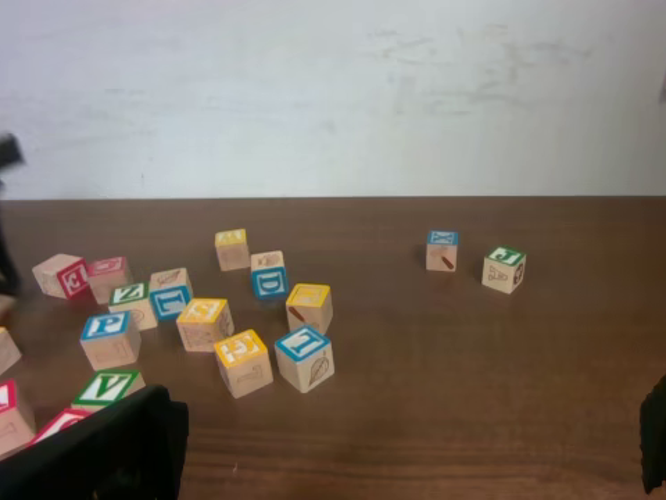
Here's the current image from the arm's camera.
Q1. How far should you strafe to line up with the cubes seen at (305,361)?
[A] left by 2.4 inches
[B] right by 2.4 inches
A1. A

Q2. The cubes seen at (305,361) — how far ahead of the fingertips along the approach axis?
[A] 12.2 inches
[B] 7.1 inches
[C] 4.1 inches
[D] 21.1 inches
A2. B

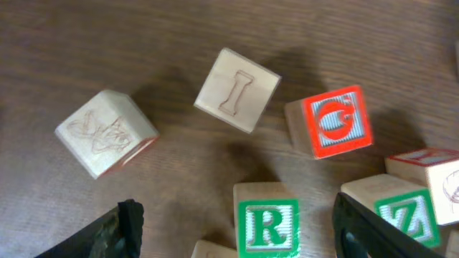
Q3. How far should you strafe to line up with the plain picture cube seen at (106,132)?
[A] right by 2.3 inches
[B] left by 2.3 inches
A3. B

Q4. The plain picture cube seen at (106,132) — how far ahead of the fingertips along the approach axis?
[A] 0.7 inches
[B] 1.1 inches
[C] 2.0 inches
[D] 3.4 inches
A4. B

